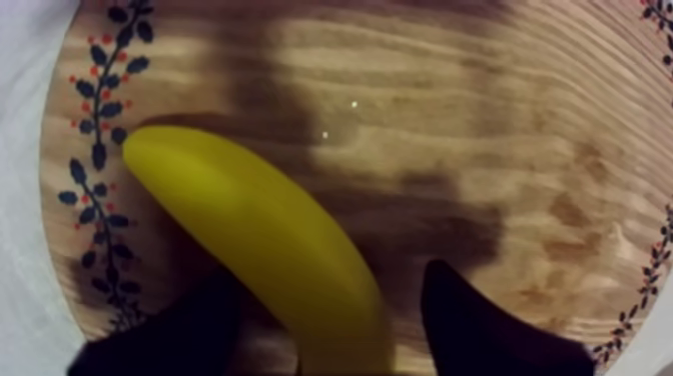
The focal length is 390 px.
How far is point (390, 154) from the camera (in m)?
0.126
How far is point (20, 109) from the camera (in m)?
0.097
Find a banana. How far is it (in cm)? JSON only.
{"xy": [250, 216], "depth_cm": 9.2}
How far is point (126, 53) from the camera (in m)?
0.098
